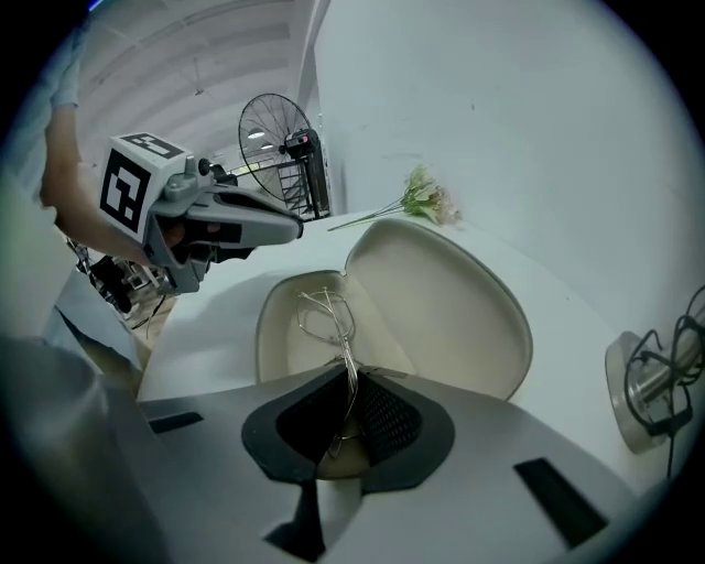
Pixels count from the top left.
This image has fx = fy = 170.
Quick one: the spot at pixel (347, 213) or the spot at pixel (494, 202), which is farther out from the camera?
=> The spot at pixel (347, 213).
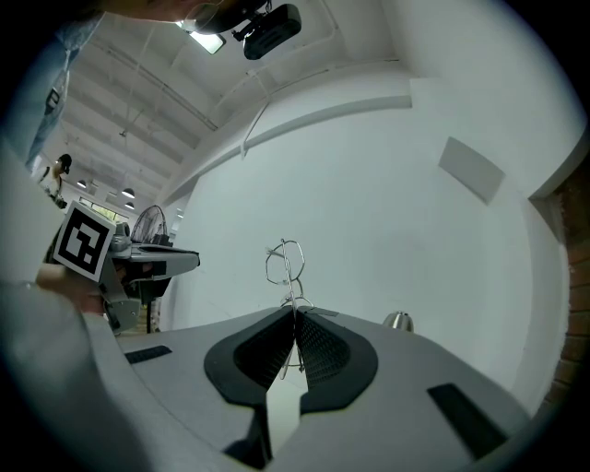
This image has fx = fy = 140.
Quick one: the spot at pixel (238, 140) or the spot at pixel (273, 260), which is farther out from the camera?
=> The spot at pixel (238, 140).
